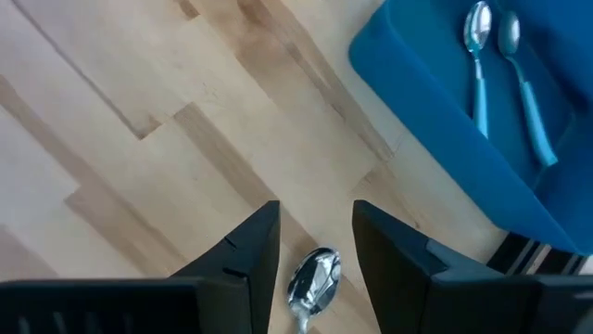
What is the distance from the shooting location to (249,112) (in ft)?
0.726

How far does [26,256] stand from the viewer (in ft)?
0.580

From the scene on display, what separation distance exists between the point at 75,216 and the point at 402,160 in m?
0.244

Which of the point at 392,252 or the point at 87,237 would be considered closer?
the point at 392,252

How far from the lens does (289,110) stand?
0.231 metres

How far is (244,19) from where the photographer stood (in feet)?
0.729

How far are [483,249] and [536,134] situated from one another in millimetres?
126

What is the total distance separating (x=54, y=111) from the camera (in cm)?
18.4

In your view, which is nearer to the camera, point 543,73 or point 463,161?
point 463,161

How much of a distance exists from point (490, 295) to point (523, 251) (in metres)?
0.303

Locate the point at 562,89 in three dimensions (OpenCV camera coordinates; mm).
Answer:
(283, -83, 318)

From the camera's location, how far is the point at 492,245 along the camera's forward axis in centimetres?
29.0

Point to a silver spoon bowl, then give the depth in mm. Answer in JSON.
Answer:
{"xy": [315, 277], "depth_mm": 214}

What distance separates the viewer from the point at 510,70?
0.298 meters

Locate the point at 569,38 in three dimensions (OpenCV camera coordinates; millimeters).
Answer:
(259, -122, 284)

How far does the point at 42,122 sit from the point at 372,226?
0.672ft

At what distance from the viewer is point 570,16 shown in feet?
0.891

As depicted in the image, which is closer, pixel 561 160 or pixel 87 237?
pixel 87 237
